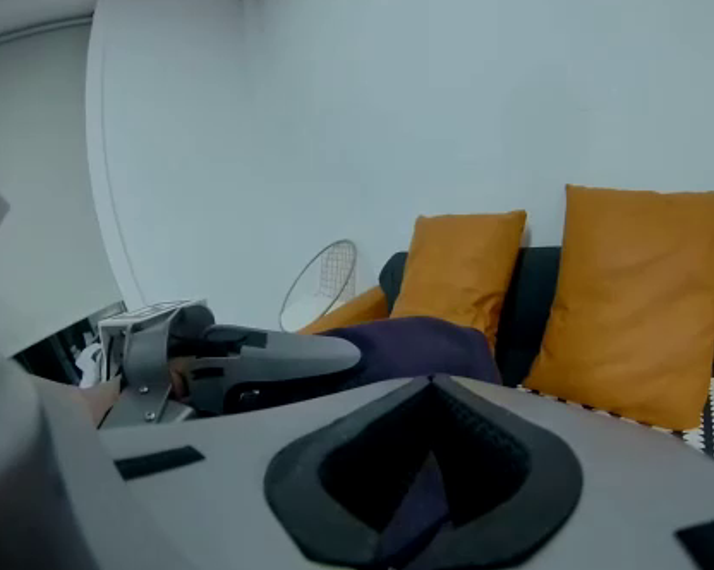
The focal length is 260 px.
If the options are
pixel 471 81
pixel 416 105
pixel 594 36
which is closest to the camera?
pixel 594 36

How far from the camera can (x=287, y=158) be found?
1359 mm

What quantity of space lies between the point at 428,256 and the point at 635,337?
21.51 inches

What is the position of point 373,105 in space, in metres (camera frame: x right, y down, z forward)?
(0.028, -0.670, 0.849)

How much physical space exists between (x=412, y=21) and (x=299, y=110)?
724mm

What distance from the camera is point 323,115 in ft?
3.475

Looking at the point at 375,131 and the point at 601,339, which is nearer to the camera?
the point at 601,339

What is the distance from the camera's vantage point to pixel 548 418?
6.4cm

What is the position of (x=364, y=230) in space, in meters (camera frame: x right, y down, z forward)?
(0.029, -0.238, 1.144)

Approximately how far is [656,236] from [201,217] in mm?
1854

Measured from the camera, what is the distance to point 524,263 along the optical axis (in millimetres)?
622

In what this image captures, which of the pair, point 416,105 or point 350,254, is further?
point 350,254

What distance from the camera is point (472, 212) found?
2.412ft

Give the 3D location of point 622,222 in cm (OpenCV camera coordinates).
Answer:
(54.1, -11.7, 34.5)

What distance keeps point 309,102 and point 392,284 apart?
93.7 centimetres

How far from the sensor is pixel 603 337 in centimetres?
35.5

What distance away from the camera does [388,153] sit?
88.2cm

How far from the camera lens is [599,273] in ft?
1.234

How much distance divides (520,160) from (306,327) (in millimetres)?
884

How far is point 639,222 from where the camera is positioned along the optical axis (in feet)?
1.029

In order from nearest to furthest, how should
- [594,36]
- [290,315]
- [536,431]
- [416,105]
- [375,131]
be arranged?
[536,431] < [594,36] < [416,105] < [375,131] < [290,315]

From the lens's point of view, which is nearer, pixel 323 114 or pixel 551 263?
pixel 551 263

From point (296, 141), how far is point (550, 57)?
1.201 metres
